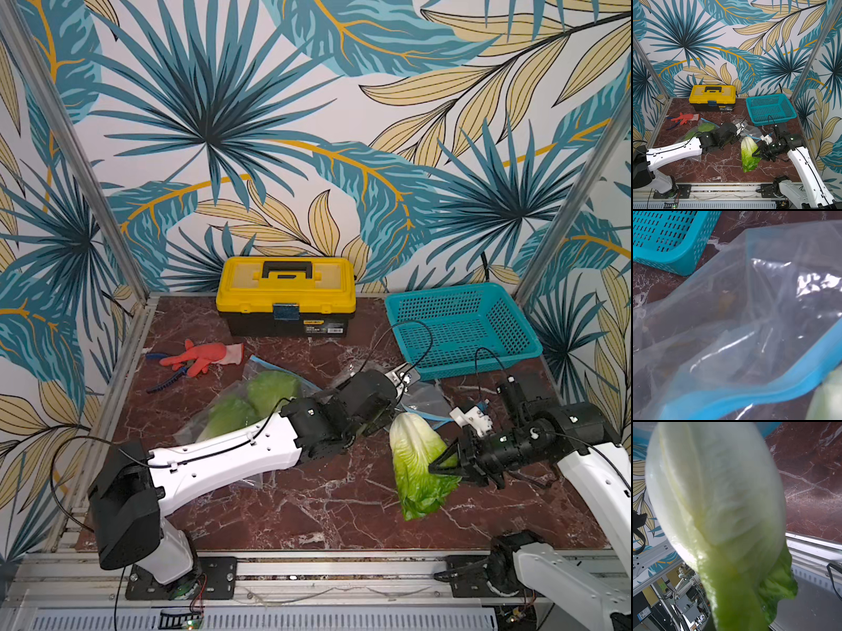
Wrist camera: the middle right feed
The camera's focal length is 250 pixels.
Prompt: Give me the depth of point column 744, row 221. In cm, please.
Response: I'd say 39.6 centimetres.

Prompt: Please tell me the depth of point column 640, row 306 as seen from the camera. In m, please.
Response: 0.356 metres from the camera.

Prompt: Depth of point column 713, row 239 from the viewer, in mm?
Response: Point column 713, row 239 sits about 390 millimetres away.

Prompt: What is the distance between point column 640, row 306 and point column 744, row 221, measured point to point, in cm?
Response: I'd say 20.1 centimetres.

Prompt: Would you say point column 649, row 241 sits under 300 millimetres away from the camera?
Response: No

